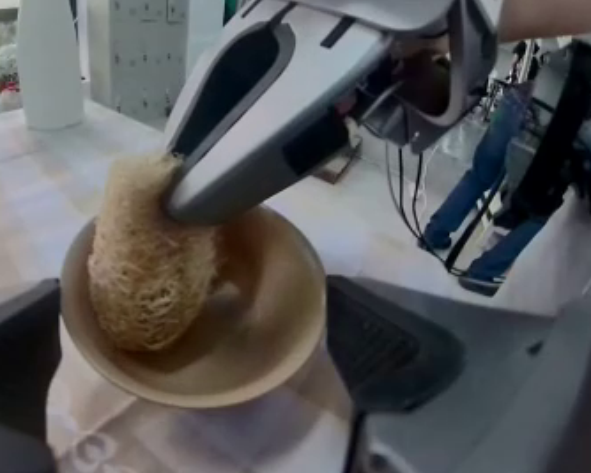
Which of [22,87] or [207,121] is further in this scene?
[22,87]

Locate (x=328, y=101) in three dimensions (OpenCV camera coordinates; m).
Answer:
(0.015, -0.049, 0.094)

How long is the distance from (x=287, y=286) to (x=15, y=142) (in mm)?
353

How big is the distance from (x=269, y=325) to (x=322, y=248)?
0.450 ft

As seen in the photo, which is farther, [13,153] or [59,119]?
[59,119]

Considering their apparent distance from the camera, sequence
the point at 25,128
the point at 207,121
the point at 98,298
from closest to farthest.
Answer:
the point at 98,298, the point at 207,121, the point at 25,128

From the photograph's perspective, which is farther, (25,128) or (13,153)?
(25,128)

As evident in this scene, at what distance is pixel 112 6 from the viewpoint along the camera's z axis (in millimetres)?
1119

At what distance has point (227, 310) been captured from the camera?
10.1 centimetres

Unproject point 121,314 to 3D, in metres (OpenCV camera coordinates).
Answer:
(-0.070, 0.038, 0.101)

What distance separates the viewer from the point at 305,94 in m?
0.092

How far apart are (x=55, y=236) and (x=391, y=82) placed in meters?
0.226

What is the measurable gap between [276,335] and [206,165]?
6.8 cm

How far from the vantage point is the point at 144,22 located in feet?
4.672

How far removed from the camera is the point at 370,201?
186.1 cm

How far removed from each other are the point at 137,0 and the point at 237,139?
2377 millimetres

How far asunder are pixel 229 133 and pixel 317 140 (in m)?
0.036

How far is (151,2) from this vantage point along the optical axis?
1.368m

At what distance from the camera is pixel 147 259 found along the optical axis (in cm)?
11.4

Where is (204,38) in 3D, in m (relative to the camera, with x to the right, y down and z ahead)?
(-0.823, -2.002, 2.095)

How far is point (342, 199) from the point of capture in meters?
1.800

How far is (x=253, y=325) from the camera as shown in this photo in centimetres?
9.6

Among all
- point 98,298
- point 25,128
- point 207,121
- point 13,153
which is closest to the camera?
point 98,298
